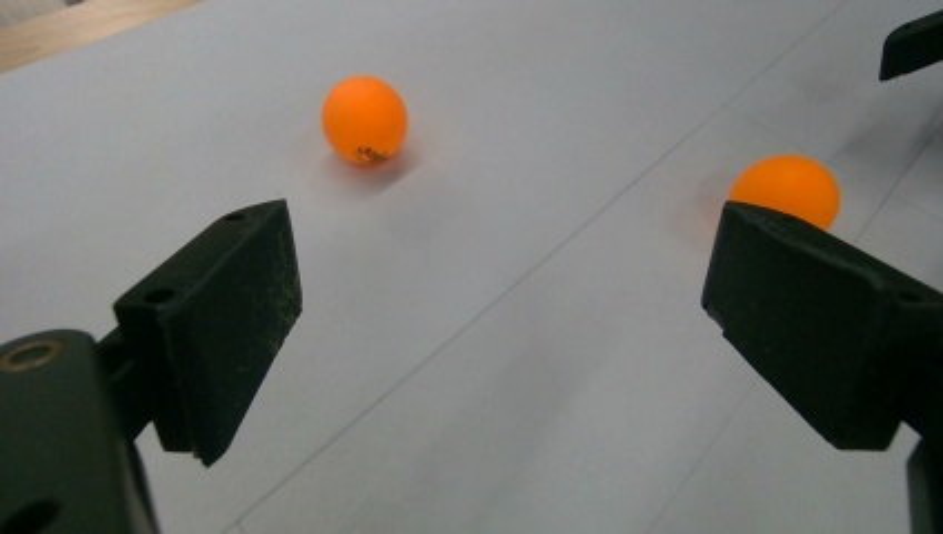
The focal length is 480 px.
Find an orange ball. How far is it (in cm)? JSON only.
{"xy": [365, 119], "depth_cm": 21.4}
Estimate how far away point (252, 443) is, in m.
0.16
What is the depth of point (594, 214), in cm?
22.6
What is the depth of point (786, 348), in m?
0.08
